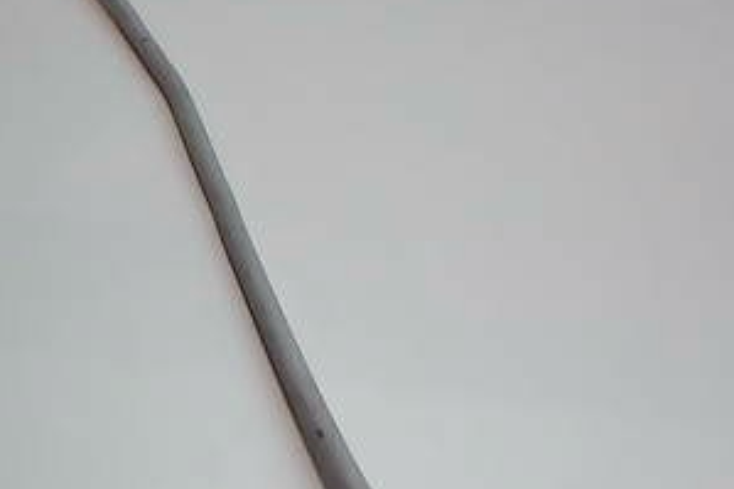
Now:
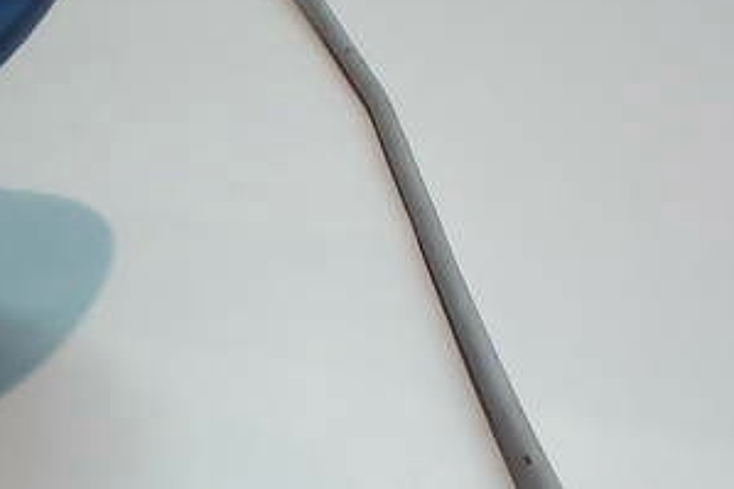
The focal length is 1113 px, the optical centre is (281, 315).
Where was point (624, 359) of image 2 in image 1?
[415, 330]
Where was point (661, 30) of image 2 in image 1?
[449, 10]
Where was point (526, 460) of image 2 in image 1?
[319, 434]
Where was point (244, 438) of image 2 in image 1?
[42, 435]
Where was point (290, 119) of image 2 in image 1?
[88, 110]
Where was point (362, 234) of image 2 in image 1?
[160, 223]
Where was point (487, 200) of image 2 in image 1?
[284, 182]
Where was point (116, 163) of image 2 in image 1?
out of view
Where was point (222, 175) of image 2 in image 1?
[17, 170]
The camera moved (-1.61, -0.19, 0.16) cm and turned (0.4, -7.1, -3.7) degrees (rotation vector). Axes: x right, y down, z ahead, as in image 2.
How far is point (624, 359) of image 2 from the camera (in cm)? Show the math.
Same point in image 1: (415, 330)
Lens distortion: small
Corrected for the turn = (415, 330) rotated by (-0.4, 7.1, 3.7) degrees = (556, 352)
Disparity in x = 556 - 624 = -68 px
Pixels from centre = 556 - 281 = 275 px
Depth = (focal length * move right - pixels from centre * move ahead) / disparity = (1113 * (-1.61) - 275 * 0.16) / (-68) = (-1791.93 - 44) / (-68) = -1835.93 / (-68) = 27.0 cm
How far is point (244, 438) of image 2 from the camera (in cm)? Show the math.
Same point in image 1: (42, 435)
Lens distortion: small
Corrected for the turn = (42, 435) rotated by (-0.4, 7.1, 3.7) degrees = (176, 430)
Disparity in x = 176 - 244 = -68 px
Pixels from centre = 176 - 281 = -105 px
Depth = (focal length * move right - pixels from centre * move ahead) / disparity = (1113 * (-1.61) - (-105) * 0.16) / (-68) = (-1791.93 - (-16.8)) / (-68) = -1775.13 / (-68) = 26.1 cm
